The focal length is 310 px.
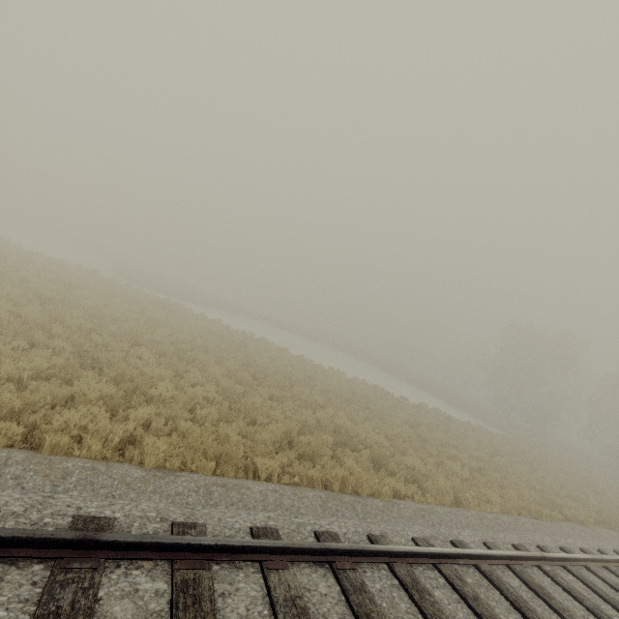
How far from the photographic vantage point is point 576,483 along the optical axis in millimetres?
18016

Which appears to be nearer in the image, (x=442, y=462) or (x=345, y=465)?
(x=345, y=465)

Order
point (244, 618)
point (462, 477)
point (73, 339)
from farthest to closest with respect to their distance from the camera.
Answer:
point (462, 477), point (73, 339), point (244, 618)

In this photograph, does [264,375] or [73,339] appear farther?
[264,375]

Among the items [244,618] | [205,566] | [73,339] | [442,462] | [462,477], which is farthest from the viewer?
[442,462]

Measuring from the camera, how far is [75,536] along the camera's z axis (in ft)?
10.0

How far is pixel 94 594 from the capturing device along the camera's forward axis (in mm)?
2795

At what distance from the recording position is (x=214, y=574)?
351cm

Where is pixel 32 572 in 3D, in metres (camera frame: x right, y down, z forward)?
(-2.53, 2.40, 2.83)

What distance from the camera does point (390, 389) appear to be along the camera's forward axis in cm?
3284

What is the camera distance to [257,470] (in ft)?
22.6

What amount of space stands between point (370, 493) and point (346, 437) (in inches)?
99.4

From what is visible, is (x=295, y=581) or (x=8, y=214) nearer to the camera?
(x=295, y=581)

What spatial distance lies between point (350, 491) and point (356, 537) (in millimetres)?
1823

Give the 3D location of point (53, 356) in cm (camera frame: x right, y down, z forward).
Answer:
(-696, 128, 842)

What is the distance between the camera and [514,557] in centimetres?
627

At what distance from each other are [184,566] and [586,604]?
7.57 m

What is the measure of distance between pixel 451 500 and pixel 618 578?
3.86 meters

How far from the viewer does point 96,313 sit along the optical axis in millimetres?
12562

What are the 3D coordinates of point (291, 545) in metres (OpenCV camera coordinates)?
(-0.23, 3.10, 4.06)

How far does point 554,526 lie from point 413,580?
28.4ft
